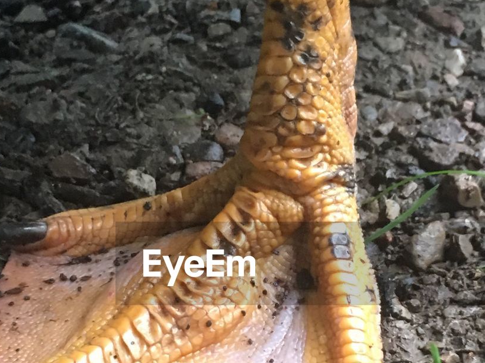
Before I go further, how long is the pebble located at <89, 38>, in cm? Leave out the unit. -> 1.8
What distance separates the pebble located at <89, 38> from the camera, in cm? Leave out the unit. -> 31.9
